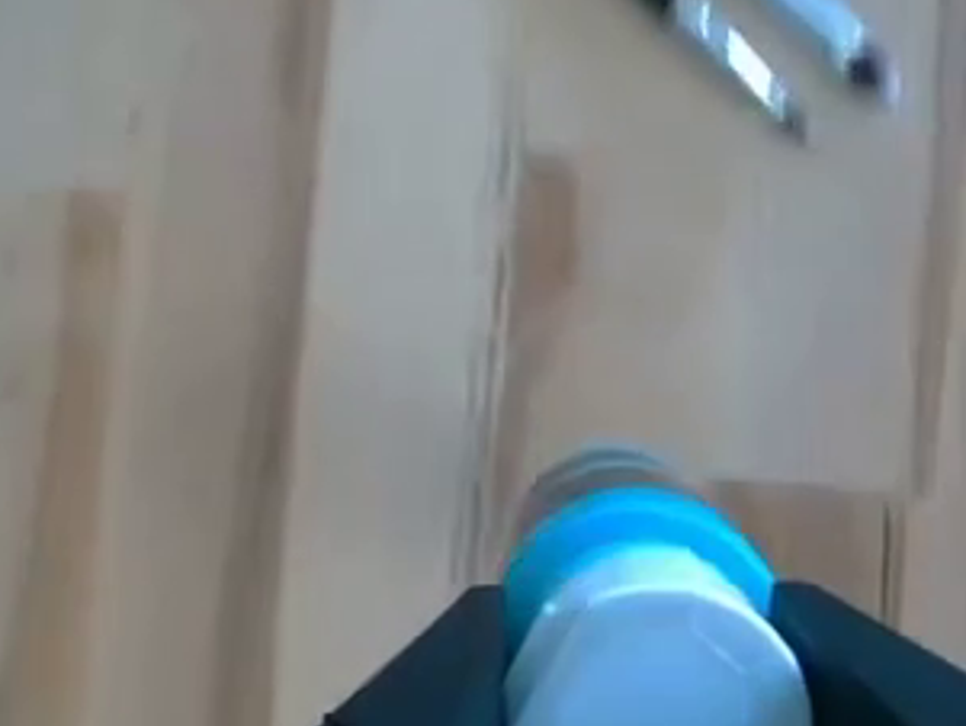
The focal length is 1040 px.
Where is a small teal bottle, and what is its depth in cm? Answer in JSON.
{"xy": [630, 663], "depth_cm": 8.5}
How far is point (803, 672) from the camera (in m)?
0.088
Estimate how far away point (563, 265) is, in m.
0.214
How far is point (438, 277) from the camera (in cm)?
21.8
